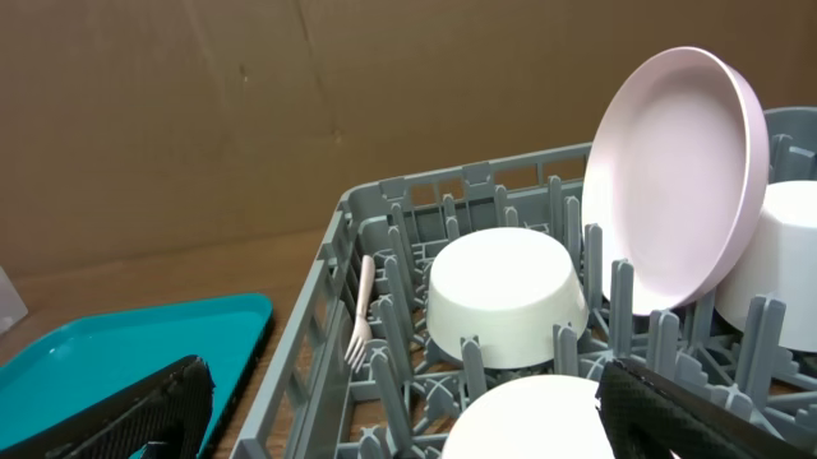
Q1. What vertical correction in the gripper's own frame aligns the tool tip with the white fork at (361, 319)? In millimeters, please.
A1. In the gripper's frame, the vertical correction needed to align with the white fork at (361, 319) is 156 millimeters down.

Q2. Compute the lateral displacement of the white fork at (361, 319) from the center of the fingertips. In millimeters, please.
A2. For the white fork at (361, 319): 40 millimeters to the left.

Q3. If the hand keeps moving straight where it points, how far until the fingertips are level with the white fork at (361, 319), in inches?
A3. I'd say 9.1 inches.

